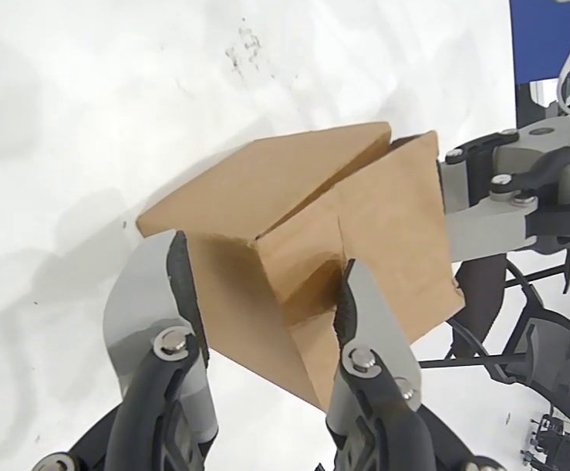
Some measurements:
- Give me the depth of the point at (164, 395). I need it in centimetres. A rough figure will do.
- ~7 cm.
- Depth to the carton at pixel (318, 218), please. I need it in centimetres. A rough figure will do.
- ~11 cm.
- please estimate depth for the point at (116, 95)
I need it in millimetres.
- ~150 mm.
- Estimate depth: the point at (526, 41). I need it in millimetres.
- ~468 mm.
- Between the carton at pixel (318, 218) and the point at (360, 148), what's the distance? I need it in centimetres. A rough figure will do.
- ~4 cm.
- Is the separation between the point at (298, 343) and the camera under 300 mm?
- Yes.
